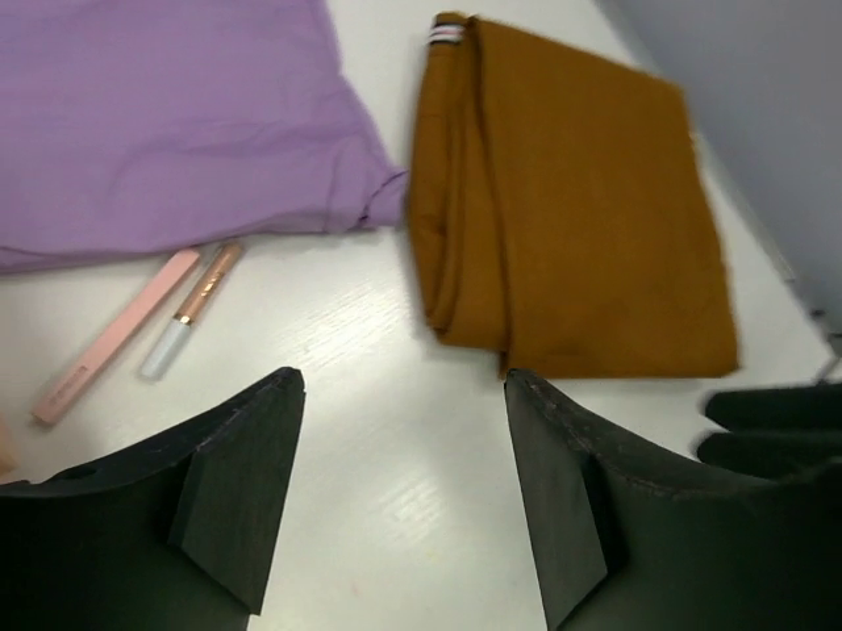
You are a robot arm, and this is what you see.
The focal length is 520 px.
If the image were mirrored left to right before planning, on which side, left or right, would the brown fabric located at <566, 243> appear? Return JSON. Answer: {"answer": "left"}
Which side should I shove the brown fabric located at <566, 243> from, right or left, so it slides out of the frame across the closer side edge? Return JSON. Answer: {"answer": "left"}
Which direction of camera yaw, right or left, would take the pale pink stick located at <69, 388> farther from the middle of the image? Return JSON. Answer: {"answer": "right"}
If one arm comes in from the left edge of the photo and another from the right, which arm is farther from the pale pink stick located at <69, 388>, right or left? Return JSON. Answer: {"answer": "right"}
